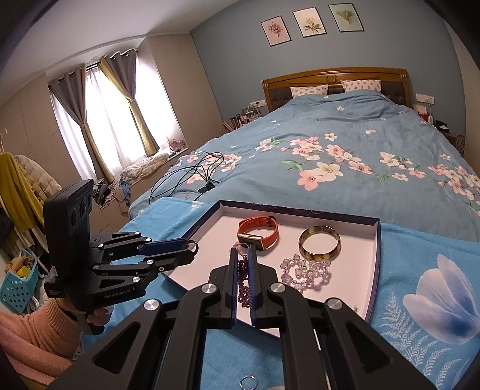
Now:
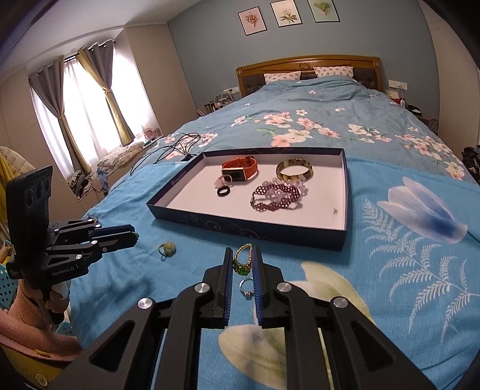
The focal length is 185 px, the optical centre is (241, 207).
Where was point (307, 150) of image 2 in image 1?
[337, 216]
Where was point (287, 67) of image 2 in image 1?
[313, 80]
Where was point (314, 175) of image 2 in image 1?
[341, 251]
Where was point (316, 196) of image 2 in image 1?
[338, 284]
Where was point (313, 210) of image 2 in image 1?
hidden
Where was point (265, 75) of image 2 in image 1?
[292, 88]
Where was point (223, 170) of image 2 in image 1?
[240, 236]
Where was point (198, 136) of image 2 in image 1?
[221, 158]
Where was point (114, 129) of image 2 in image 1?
[138, 139]
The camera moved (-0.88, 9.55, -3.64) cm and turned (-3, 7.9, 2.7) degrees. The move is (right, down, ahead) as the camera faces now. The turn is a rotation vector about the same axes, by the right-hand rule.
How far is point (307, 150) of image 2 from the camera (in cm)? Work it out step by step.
Same point in image 1: (337, 216)
Lens distortion: too large to triangulate
Depth by eye ≈ 30.0 cm
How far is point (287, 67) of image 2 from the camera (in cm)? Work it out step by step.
Same point in image 1: (313, 80)
Lens distortion: too large to triangulate
Depth by eye ≈ 163.4 cm
